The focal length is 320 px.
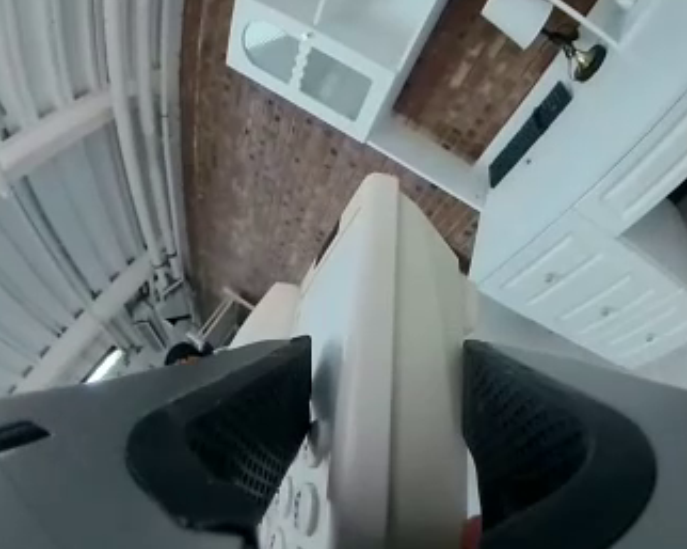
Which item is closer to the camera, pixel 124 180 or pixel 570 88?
pixel 570 88

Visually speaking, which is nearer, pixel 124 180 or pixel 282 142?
pixel 282 142

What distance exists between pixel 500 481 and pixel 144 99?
2.117m

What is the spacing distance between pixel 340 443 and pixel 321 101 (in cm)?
117.6

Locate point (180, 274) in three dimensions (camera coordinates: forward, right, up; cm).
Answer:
(339.9, -173.3, -5.4)

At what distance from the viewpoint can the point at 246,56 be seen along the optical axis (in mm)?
1031

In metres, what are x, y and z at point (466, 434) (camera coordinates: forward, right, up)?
(0.096, 0.036, -0.051)

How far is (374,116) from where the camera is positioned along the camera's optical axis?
3.286 ft

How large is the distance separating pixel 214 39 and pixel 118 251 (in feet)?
7.668

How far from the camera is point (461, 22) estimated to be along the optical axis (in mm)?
877

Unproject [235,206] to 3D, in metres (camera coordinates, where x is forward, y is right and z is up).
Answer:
(2.380, -0.817, 0.485)

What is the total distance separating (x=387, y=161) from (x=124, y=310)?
360.8 centimetres

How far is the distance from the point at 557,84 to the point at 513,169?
0.335 m

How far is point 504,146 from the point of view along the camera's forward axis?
41.95 inches

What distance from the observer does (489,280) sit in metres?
0.857

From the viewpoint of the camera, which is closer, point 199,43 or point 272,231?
point 199,43

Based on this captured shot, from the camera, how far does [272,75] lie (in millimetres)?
1057

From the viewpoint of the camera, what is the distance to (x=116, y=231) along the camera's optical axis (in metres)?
2.686

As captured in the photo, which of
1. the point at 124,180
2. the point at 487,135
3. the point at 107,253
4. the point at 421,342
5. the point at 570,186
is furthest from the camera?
the point at 107,253

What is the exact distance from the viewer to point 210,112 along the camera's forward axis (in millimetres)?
1784

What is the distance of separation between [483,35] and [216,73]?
4.677 ft

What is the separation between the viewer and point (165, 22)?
1.262 meters

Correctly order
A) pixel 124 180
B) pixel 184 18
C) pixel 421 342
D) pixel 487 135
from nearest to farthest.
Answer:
pixel 421 342 < pixel 487 135 < pixel 184 18 < pixel 124 180
